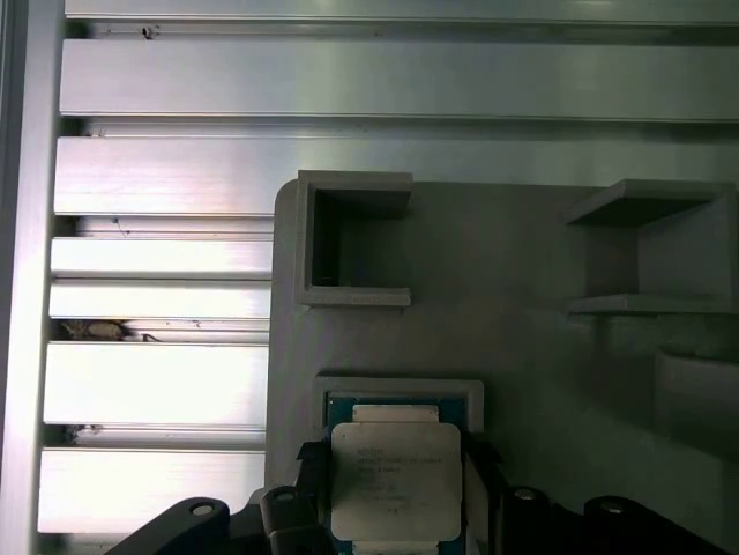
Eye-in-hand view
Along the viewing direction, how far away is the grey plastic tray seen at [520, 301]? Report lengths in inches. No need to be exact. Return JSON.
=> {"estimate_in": 7}
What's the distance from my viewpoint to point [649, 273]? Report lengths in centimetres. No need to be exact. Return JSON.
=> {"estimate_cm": 16}
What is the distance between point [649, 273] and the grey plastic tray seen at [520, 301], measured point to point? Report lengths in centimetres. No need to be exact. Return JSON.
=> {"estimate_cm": 5}
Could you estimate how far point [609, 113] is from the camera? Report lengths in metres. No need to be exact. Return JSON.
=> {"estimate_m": 0.18}
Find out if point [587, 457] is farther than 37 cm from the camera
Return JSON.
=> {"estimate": false}
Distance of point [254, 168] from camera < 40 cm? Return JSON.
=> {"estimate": true}
